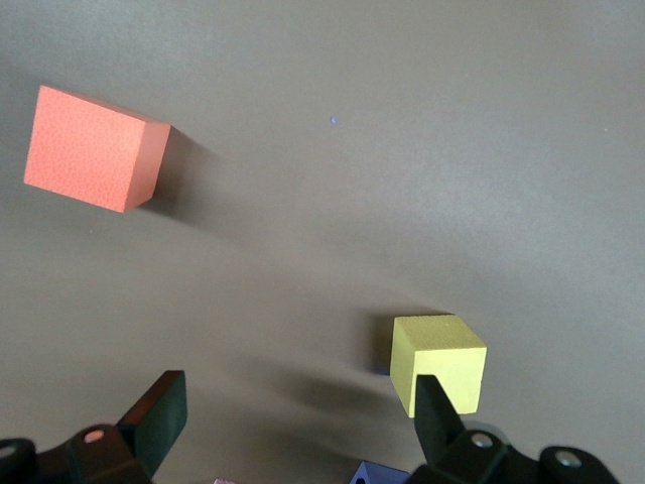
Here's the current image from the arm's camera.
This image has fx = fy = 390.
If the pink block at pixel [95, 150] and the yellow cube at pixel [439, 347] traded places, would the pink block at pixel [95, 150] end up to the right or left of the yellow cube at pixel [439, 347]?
right
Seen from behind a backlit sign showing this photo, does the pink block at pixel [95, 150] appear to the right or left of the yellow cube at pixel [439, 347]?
right
